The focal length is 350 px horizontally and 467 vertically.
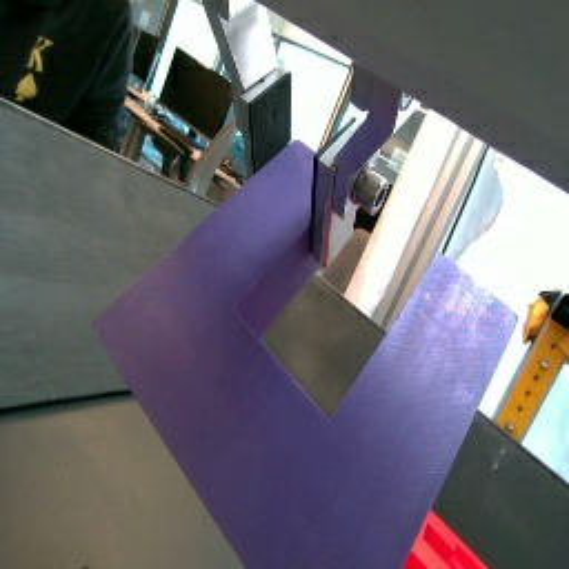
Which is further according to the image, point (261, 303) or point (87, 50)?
point (87, 50)

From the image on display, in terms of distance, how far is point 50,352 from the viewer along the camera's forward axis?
0.299m

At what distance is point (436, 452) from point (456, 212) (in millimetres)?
497

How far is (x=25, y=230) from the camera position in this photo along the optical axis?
0.304m

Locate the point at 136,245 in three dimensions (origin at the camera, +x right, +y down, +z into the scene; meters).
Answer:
(-0.166, -0.034, 0.407)

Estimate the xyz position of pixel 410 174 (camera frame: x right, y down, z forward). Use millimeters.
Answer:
(221, -138, 579)

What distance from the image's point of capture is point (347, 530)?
123mm

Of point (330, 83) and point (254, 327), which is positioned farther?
point (330, 83)

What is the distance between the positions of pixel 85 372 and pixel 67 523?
0.372 feet

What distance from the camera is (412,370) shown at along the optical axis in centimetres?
15.0

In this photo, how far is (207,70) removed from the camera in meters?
2.893

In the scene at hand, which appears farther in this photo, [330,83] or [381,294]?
[330,83]

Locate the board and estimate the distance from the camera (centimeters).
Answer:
(456,545), 37.4 centimeters

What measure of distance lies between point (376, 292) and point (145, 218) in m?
0.373

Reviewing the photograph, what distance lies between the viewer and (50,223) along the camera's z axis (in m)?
0.323

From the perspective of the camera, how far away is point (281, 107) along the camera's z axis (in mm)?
196

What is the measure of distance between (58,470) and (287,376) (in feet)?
0.699

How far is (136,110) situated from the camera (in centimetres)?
238.1
